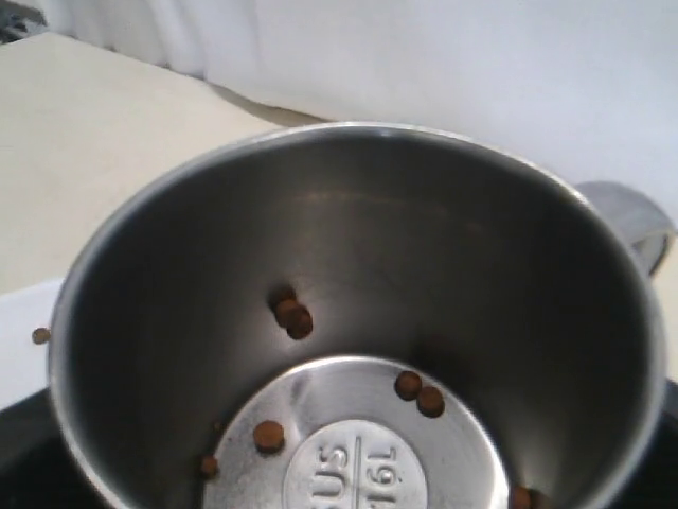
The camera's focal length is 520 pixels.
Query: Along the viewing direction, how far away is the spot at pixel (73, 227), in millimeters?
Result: 343 mm.
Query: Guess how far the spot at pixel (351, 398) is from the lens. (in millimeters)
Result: I'd estimate 107 mm.
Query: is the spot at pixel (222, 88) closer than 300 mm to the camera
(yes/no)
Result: no
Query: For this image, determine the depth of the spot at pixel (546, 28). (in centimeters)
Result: The spot at pixel (546, 28) sits about 29.7 cm away.
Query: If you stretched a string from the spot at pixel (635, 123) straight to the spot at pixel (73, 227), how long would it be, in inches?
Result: Close to 13.6 in.
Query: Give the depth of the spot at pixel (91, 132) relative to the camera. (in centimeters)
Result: 47.3 cm, roughly.
